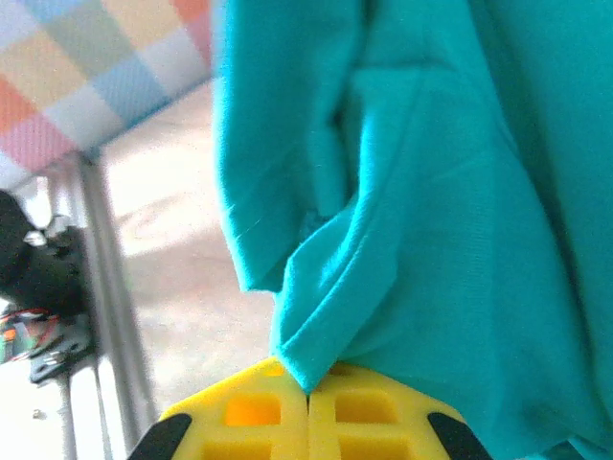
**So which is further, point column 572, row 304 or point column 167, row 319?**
point column 167, row 319

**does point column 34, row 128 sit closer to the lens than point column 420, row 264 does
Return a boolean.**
false

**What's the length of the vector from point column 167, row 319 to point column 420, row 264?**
31.7 centimeters

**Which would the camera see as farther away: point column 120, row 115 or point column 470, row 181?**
point column 120, row 115

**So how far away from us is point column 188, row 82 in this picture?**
65.0 centimeters

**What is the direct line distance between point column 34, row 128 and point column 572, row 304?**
71.1 centimeters

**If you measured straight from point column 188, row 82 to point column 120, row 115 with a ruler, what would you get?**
12.7 centimeters

